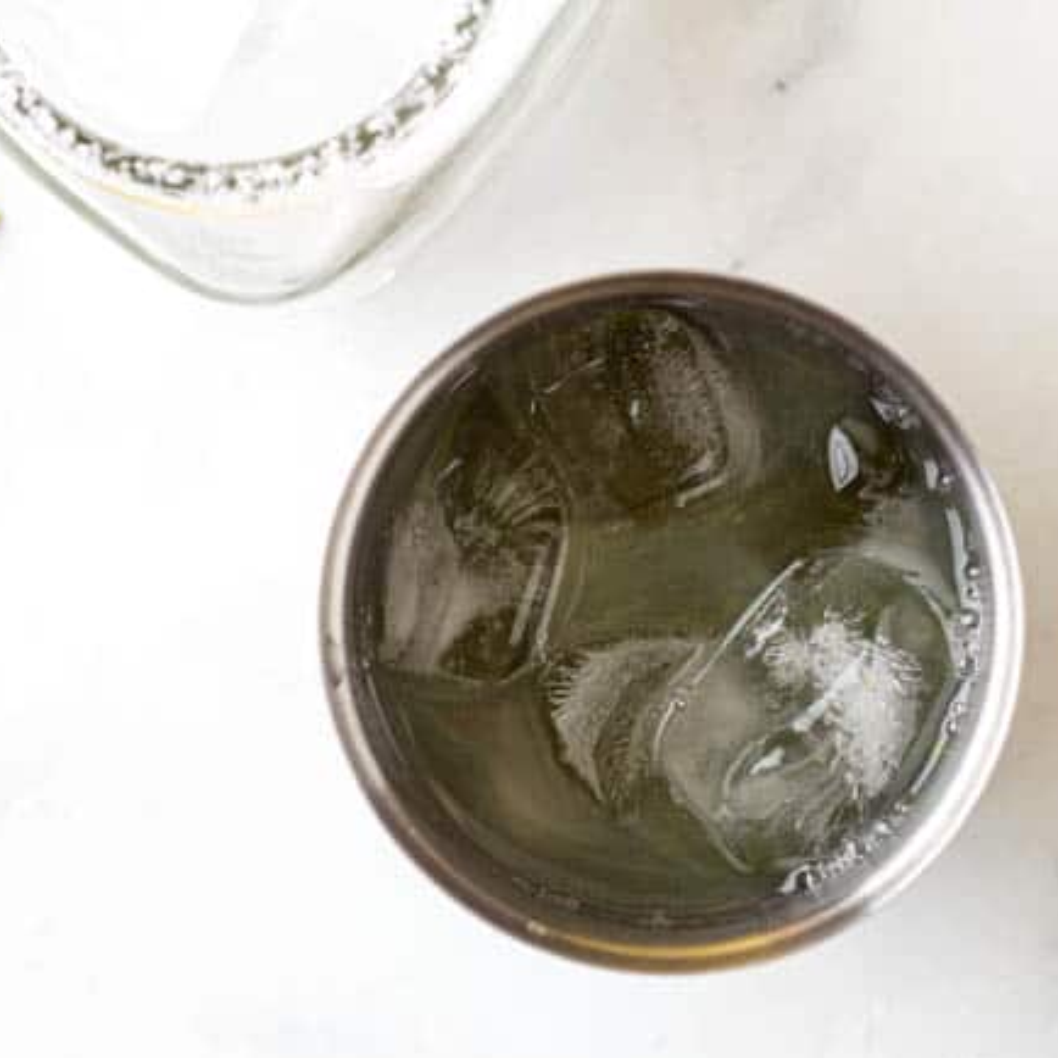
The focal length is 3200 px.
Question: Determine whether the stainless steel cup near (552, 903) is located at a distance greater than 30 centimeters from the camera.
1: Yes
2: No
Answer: 1: Yes

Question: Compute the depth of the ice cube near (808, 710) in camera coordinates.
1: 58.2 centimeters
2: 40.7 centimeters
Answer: 2: 40.7 centimeters

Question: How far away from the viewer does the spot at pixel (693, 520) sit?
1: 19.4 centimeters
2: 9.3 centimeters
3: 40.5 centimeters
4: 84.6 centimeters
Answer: 3: 40.5 centimeters

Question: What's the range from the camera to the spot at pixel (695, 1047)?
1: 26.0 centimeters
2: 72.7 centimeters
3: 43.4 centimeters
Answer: 3: 43.4 centimeters

